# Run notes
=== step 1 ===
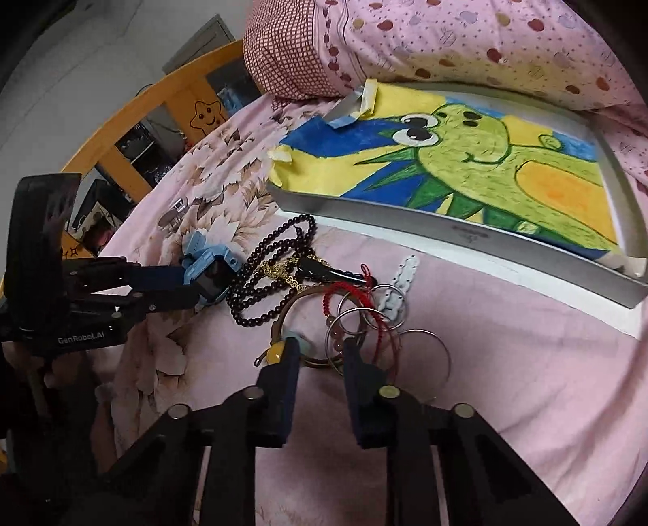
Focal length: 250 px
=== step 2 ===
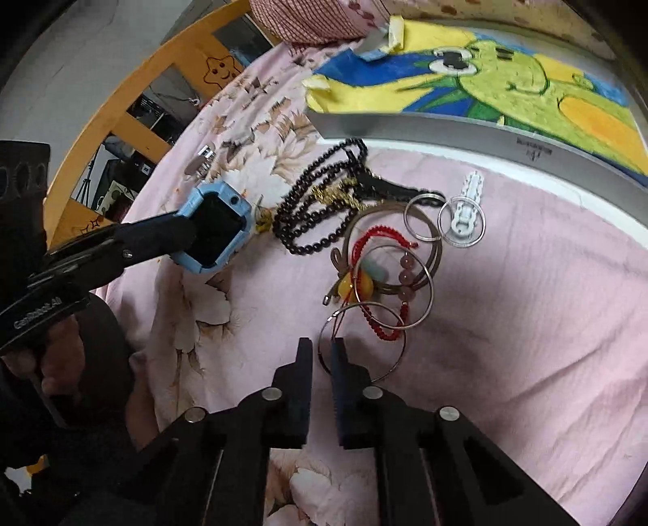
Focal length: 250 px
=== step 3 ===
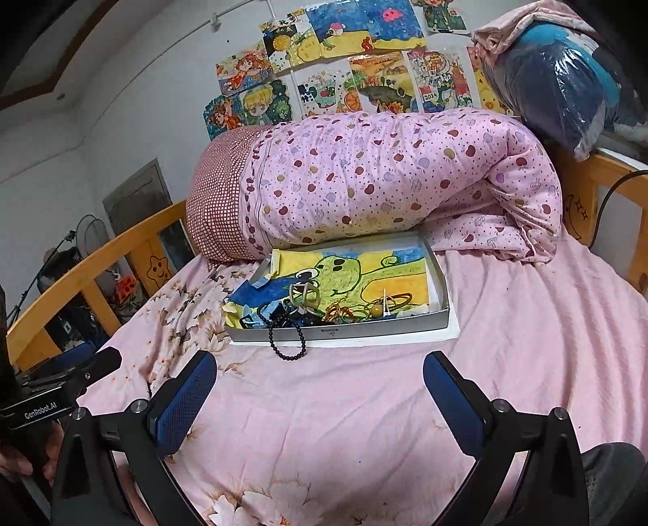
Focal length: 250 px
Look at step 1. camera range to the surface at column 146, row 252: 0.285 meters
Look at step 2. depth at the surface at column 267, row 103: 0.296 meters
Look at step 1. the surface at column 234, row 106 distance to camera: 1.299 meters
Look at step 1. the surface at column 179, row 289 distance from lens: 0.158 meters
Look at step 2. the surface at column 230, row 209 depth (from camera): 0.132 meters
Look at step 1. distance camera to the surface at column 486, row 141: 0.188 meters
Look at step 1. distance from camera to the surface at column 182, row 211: 0.292 meters
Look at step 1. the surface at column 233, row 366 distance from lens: 0.166 meters
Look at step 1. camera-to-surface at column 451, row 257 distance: 0.155 meters
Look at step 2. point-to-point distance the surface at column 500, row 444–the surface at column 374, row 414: 0.074 meters
